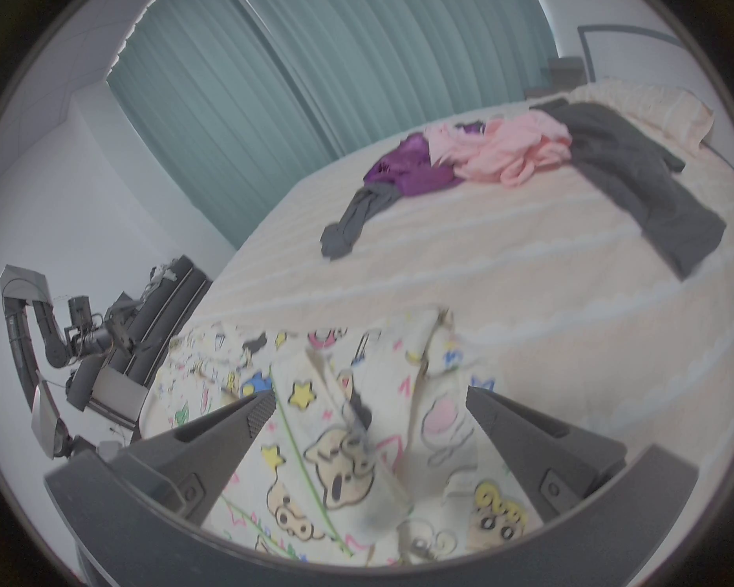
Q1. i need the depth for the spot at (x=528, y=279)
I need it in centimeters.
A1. I'd say 14.7 centimeters.

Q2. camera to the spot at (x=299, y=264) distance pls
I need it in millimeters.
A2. Maybe 354 millimeters.

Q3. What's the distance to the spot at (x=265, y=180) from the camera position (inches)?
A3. 58.2 inches.

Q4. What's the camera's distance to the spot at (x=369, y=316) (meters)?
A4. It's 0.202 meters away.

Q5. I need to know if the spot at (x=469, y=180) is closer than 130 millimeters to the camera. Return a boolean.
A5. false

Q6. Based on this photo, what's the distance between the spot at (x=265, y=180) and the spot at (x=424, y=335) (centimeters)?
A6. Roughly 189.4 centimeters in a straight line.

